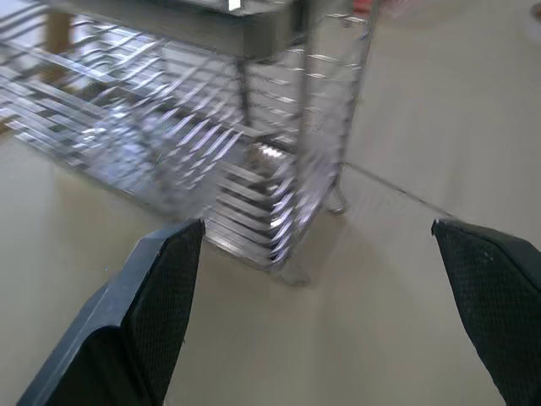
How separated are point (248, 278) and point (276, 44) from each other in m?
0.138

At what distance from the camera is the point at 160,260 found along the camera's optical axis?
0.071m

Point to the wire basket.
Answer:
[210,143]

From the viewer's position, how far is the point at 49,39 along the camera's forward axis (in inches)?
6.85

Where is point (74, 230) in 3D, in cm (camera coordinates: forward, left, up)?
(21.9, 12.7, -1.8)

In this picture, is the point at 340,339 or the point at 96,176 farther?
the point at 96,176

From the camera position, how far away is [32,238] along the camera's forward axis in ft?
0.706

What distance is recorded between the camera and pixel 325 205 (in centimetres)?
22.2

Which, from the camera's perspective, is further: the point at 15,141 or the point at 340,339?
the point at 15,141

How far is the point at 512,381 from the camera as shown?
0.066 metres

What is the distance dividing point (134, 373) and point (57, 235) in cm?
19.3

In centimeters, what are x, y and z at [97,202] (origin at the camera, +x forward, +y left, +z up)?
(23.3, 11.9, 0.0)

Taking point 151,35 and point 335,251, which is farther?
point 335,251

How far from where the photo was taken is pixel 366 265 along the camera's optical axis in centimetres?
20.0

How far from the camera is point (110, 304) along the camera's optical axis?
0.197 feet

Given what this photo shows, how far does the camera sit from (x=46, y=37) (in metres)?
0.174

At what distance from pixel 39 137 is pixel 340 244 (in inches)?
8.53

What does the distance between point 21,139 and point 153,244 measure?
10.71 inches
